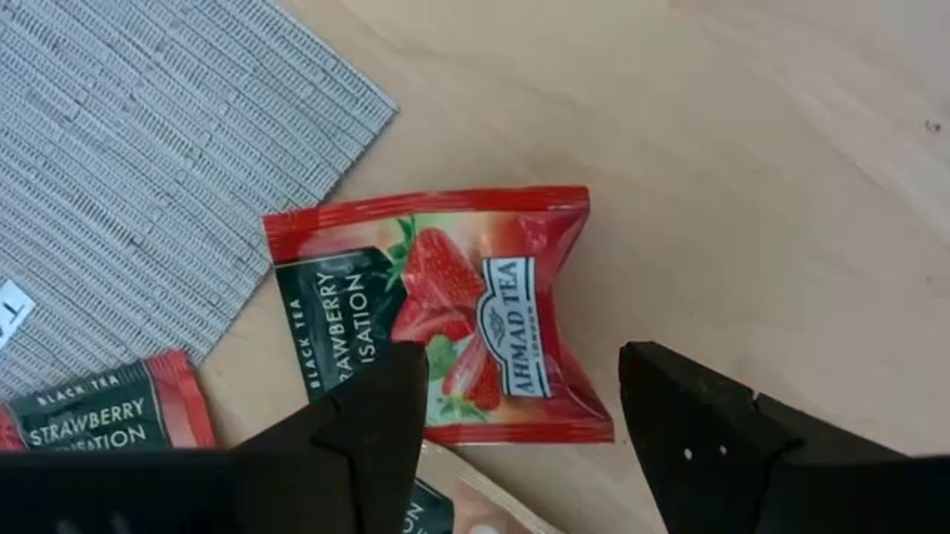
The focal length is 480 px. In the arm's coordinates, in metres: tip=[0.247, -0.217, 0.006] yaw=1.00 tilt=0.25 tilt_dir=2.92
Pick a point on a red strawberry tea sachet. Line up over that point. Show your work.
Red strawberry tea sachet: pixel (438, 310)
Where the gripper would land: (525, 346)
Error right in the picture ≈ -0.022 m
Error up in the picture ≈ 0.008 m
Picture right, in the arm's axes = (cos(yaw), sin(yaw)) = (cos(1.00), sin(1.00)) = (0.540, 0.841)
Picture up, in the arm's axes = (-sin(yaw), cos(yaw)) = (-0.841, 0.540)
Move = error right · picture right + error up · picture up = -0.022 · (0.540, 0.841) + 0.008 · (-0.841, 0.540) = (-0.019, -0.014) m
New position = tip + move = (0.247, -0.217) + (-0.019, -0.014) = (0.228, -0.231) m
Length of the move = √((-0.019)² + (-0.014)²) = 0.024 m
Lined up already (within 0.02 m)? 0.024 ≥ 0.02, so no
